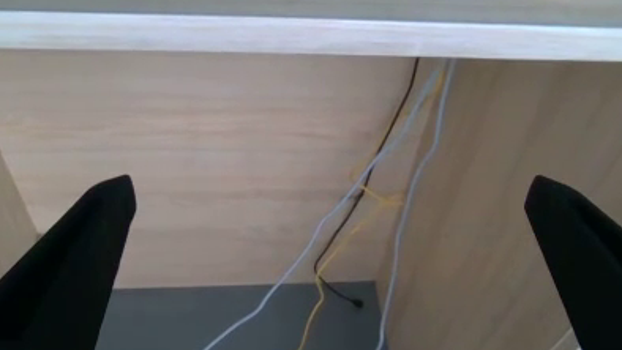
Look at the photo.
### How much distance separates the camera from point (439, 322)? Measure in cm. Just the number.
86.5

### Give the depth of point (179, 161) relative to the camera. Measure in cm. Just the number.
93.8

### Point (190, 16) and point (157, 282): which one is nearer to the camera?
point (190, 16)

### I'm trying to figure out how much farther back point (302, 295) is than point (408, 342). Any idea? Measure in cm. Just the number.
18.7

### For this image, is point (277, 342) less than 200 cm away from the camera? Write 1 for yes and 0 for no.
1

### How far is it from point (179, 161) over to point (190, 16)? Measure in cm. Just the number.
74.9

